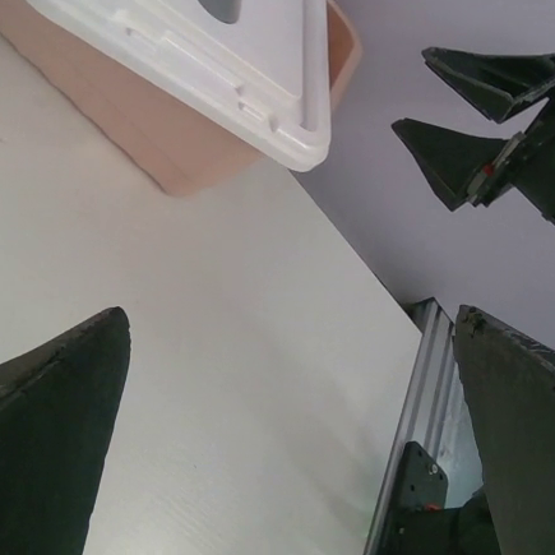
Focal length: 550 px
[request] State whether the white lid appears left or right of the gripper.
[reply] left
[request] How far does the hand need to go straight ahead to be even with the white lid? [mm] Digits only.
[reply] 207
